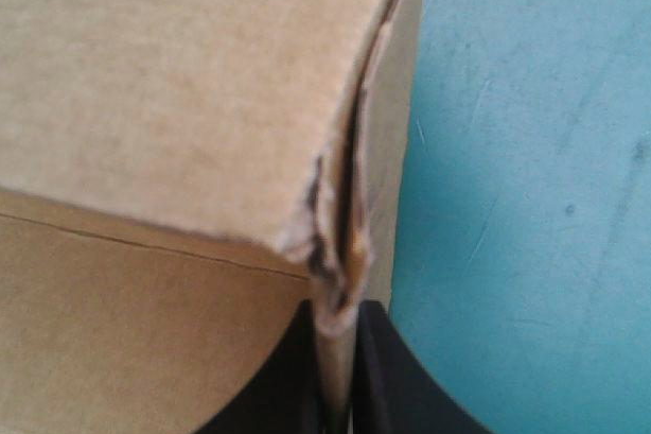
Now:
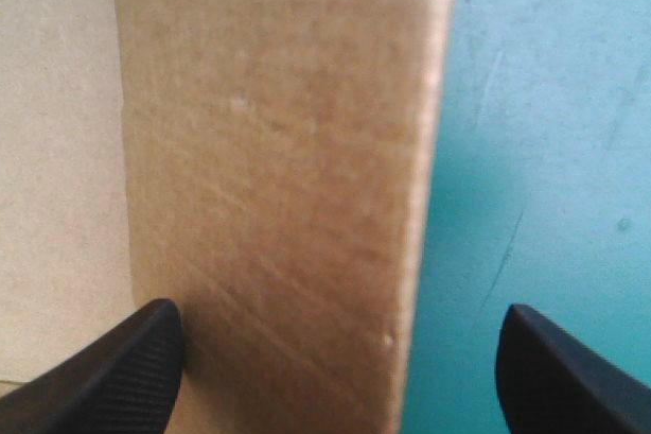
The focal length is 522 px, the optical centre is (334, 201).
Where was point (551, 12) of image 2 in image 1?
[522, 58]
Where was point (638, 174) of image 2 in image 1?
[581, 173]
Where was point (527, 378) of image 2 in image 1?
on the gripper
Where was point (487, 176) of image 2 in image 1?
[474, 166]
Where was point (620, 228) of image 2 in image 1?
[567, 212]
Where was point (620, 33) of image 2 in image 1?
[569, 75]
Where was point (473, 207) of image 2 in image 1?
[463, 188]
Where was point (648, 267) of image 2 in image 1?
[588, 244]
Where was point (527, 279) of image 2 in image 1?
[499, 246]
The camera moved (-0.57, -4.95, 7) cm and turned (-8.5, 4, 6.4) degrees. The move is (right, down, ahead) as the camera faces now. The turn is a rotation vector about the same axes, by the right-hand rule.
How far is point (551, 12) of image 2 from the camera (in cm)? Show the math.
Match in image 1: (522, 58)
Lens distortion: small
Corrected for the turn = (522, 58) rotated by (8.5, -4, -6.4) degrees = (469, -44)
Parallax in x = 469 - 551 = -82 px
Pixels from centre = 469 - 334 = 135 px
Depth = (focal length * move right - pixels from centre * move ahead) / parallax = (522 * (-0.57) - 135 * 7) / (-82) = (-297.54 - 945) / (-82) = -1242.54 / (-82) = 15.2 cm
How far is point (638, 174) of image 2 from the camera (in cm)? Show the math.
Match in image 1: (581, 173)
Lens distortion: small
Corrected for the turn = (581, 173) rotated by (8.5, -4, -6.4) degrees = (534, 71)
Parallax in x = 534 - 638 = -104 px
Pixels from centre = 534 - 334 = 200 px
Depth = (focal length * move right - pixels from centre * move ahead) / parallax = (522 * (-0.57) - 200 * 7) / (-104) = (-297.54 - 1400) / (-104) = -1697.54 / (-104) = 16.3 cm
